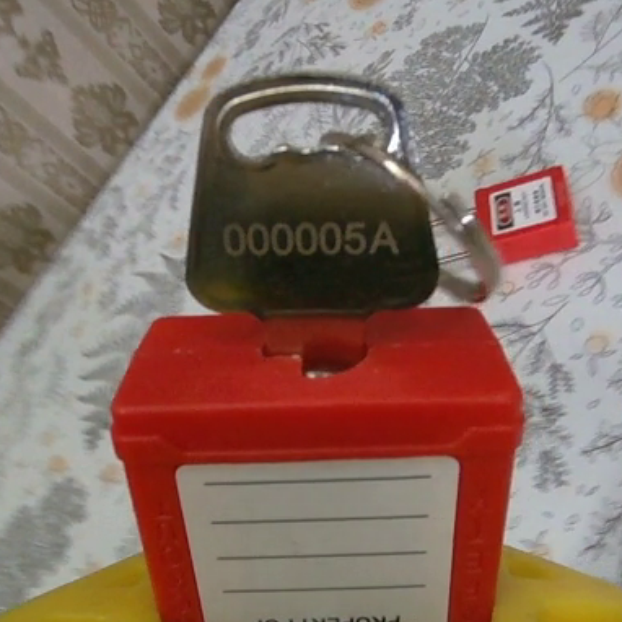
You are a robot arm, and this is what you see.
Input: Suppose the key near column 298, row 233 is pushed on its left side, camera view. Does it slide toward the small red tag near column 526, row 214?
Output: Yes.
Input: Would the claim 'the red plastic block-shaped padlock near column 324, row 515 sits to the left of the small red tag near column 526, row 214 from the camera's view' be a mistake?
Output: No.
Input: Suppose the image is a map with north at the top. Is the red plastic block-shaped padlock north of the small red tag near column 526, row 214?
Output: No.
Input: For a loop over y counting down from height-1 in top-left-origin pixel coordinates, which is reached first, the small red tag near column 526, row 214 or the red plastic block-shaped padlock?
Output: The red plastic block-shaped padlock.
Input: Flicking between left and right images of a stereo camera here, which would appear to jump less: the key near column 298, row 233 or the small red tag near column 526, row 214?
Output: The small red tag.
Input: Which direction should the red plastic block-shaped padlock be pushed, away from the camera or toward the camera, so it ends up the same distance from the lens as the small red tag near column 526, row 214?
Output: Away from the camera.
